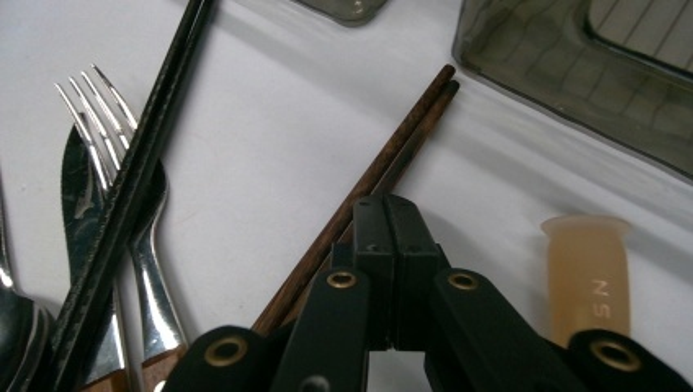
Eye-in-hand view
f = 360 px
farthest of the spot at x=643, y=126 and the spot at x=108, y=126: The spot at x=108, y=126
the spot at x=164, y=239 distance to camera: 121 mm
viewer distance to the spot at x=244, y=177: 127 mm
